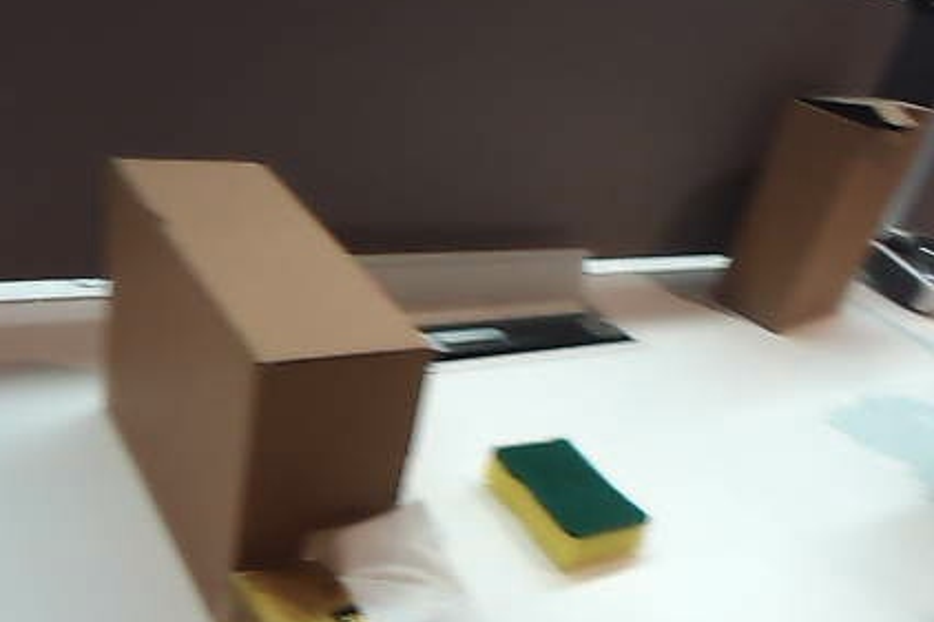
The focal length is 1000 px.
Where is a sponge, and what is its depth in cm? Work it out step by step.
Location: (578, 519)
Endpoints: (509, 447), (618, 556)
Apparent size = sqrt((618 - 509)^2 + (556 - 447)^2) = 154 px
Actual size ≈ 10.9 cm
Distance = focal length * actual size / apparent size = 1000 * 10.9 / 154 = 70.8 cm
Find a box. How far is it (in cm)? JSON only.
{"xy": [262, 364], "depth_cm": 43.9}
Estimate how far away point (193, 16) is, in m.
0.70
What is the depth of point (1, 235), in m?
0.71
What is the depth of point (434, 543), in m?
0.54
